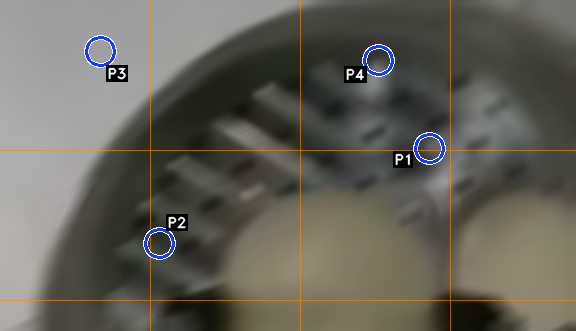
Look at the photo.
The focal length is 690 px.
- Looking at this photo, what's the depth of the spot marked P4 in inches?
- The camera is 13.8 inches from the spot marked P4.
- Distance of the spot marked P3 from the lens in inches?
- Somewhere near 18.1 inches.
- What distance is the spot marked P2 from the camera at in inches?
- Close to 13.2 inches.
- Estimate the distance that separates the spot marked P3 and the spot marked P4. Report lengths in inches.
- The distance is about 8.1 inches.
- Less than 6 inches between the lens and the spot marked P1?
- nope
